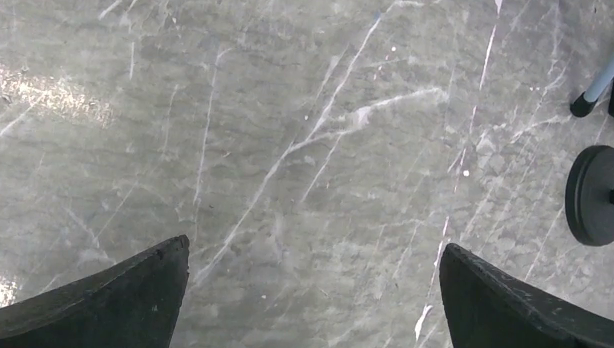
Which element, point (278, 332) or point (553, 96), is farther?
point (553, 96)

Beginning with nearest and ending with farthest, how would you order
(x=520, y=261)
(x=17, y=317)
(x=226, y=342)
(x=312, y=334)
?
(x=17, y=317), (x=226, y=342), (x=312, y=334), (x=520, y=261)

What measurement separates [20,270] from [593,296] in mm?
560

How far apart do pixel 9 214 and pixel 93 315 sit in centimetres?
17.3

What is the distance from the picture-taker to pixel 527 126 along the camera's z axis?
416mm

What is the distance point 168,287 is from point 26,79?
16.3 centimetres

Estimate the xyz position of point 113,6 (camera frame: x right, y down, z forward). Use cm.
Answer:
(-10.6, -9.2, 24.8)

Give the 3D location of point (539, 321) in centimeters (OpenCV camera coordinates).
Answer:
(4.4, 2.8, 7.7)

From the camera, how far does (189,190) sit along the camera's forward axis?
268 millimetres

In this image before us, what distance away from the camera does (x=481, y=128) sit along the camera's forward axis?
1.265 ft

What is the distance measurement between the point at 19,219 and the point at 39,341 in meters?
0.185

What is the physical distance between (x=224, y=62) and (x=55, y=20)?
90 mm

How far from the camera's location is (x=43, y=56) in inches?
9.16

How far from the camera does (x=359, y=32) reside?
32.2cm

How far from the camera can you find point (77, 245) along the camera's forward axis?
0.241 meters

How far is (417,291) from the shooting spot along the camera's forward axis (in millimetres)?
355

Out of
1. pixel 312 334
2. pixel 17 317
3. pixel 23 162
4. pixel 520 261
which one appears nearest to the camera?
pixel 17 317

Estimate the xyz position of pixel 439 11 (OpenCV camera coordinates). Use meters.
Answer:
(0.110, -0.134, 0.359)

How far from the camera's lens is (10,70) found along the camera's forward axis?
0.743 ft

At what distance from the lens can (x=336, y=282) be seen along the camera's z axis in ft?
1.043

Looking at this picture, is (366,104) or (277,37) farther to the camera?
(366,104)

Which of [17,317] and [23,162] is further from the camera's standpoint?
[23,162]

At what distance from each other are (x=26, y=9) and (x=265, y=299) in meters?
0.213
